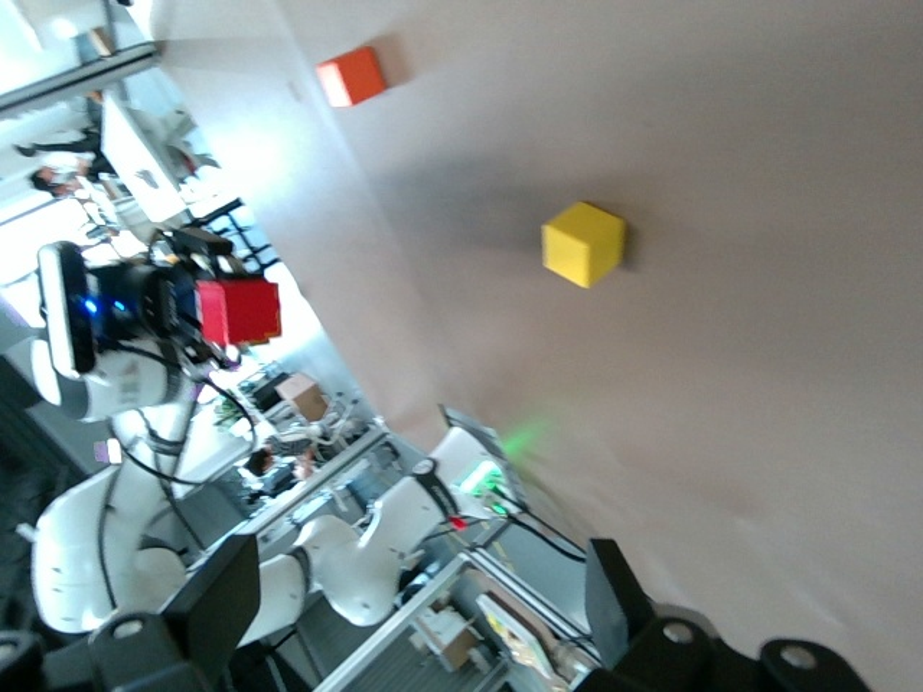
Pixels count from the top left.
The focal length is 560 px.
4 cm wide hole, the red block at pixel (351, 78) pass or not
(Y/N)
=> N
